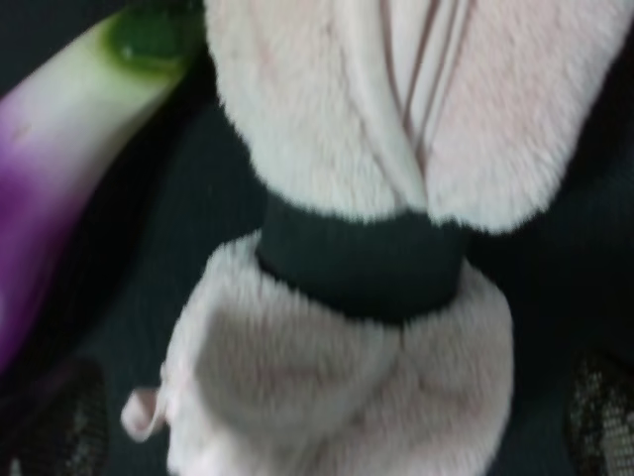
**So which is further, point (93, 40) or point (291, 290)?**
point (93, 40)

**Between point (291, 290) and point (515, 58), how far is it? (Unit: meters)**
about 0.072 m

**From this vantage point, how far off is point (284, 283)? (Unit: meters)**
about 0.149 m

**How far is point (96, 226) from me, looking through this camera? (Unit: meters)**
about 0.217 m

